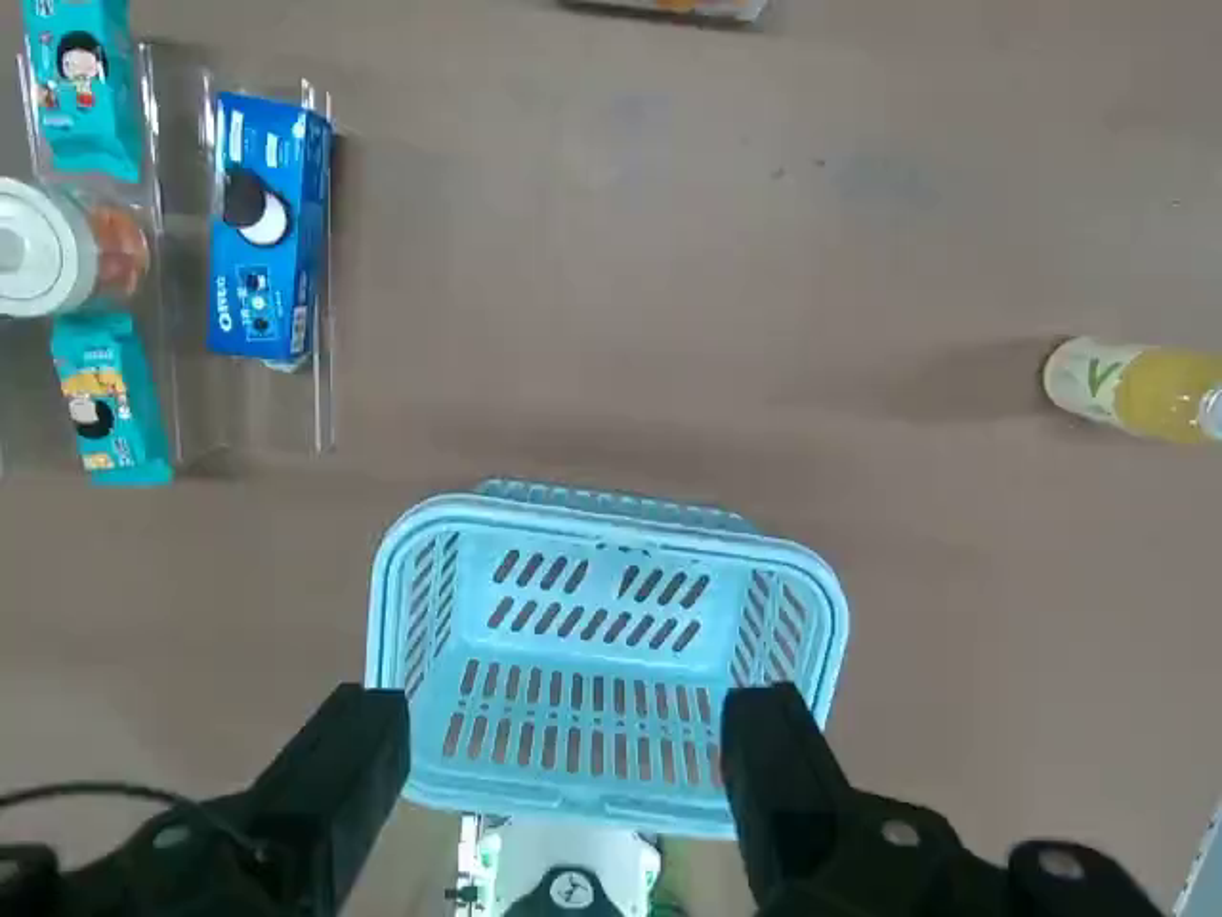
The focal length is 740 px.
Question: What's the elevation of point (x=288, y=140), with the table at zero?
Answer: 84 mm.

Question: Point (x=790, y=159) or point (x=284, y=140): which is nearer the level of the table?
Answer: Point (x=790, y=159).

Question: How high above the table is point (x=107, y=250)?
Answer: 141 mm.

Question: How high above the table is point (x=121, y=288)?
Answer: 126 mm.

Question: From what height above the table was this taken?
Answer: 628 mm.

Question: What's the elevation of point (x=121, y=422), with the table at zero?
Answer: 125 mm.

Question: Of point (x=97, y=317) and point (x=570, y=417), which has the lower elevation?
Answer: Point (x=570, y=417).

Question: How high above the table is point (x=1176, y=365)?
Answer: 134 mm.

